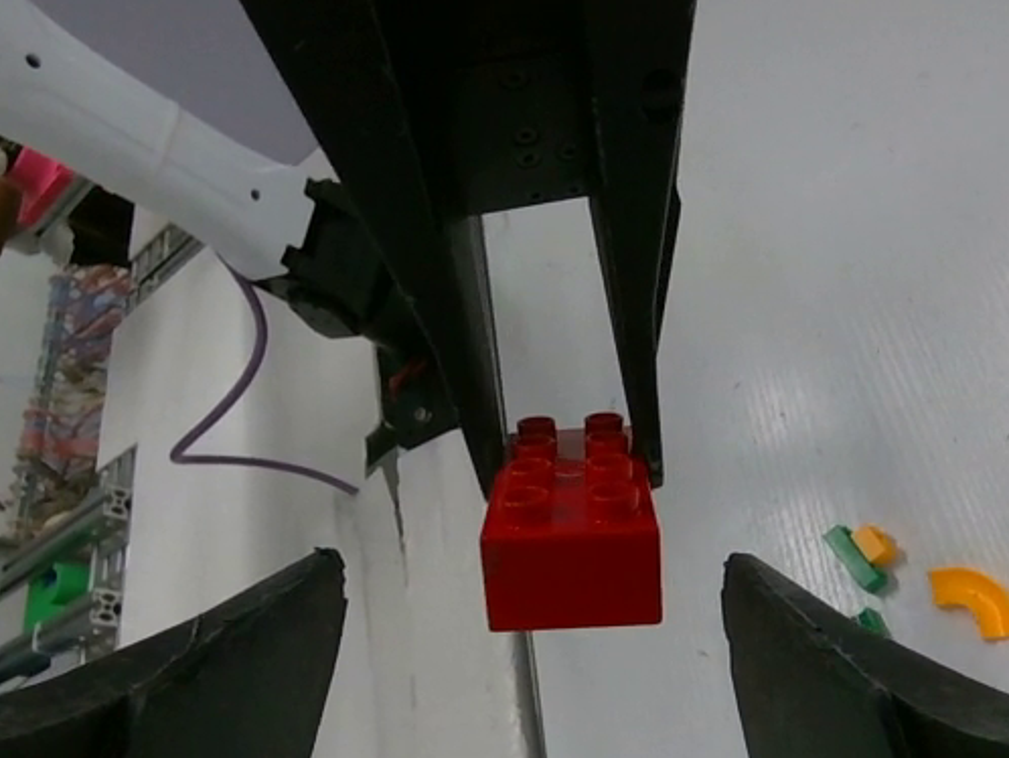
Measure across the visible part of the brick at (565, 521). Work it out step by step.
Real size ≈ 3.1 cm
Endpoints: (483, 525), (655, 517)
Apparent size = sqrt((655 - 483)^2 + (525 - 517)^2) = 172 px
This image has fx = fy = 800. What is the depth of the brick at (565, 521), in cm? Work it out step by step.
Depth = focal length * real size / apparent size = 800 * 3.1 / 172 = 14.4 cm
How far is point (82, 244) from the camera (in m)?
1.43
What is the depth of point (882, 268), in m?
0.41
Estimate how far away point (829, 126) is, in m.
0.46
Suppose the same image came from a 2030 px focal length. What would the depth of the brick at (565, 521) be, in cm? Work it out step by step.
Depth = focal length * real size / apparent size = 2030 * 3.1 / 172 = 36.6 cm
